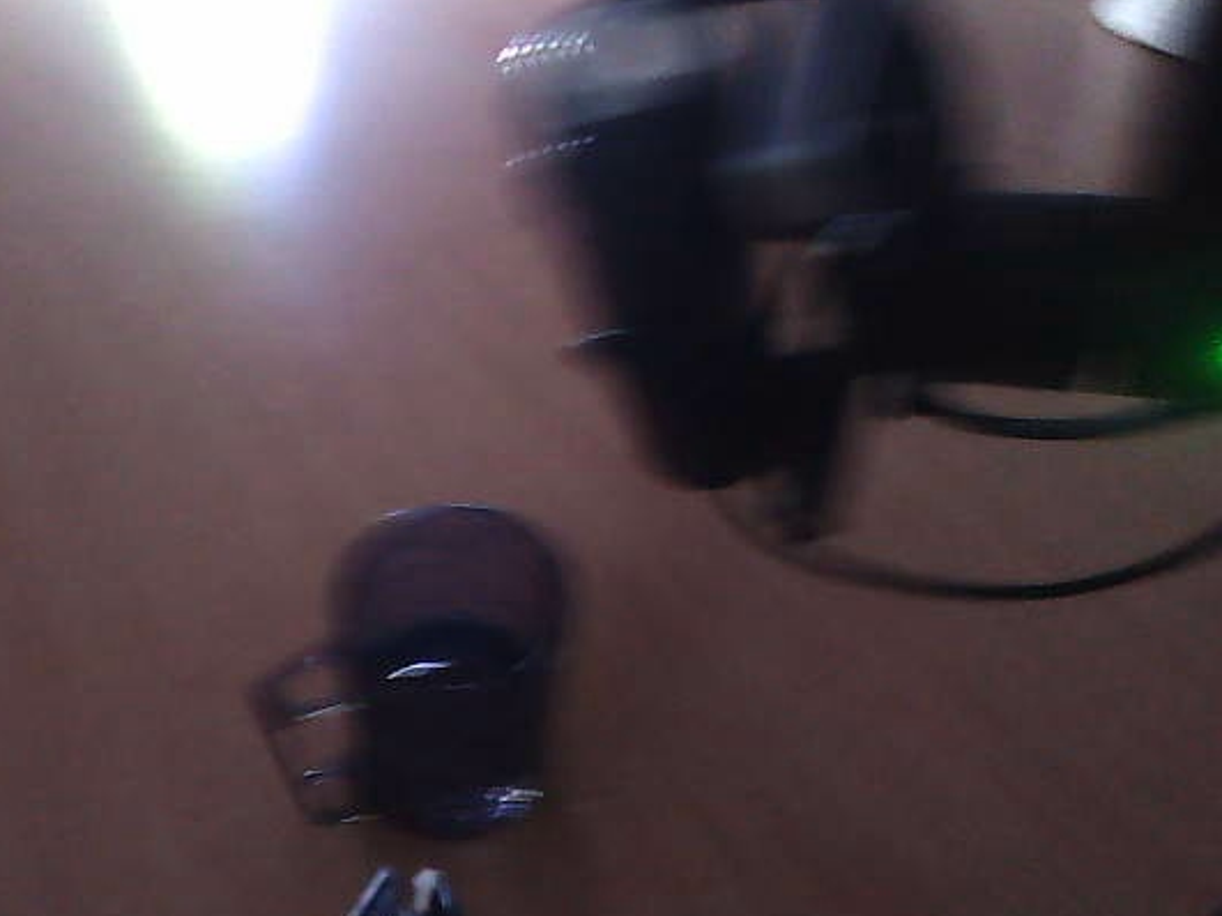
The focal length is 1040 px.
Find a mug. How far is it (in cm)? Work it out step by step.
Position in the image: (438, 650)
Opposite edges: (388, 815), (428, 507)
Size in the image = sqrt((428 - 388)^2 + (815 - 507)^2) = 311 px
True size ≈ 11.0 cm
Depth = focal length * true size / size in the image = 1040 * 11.0 / 311 = 36.8 cm
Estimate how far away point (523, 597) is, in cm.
35.4
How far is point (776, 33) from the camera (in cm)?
27.4
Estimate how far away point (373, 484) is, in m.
0.491
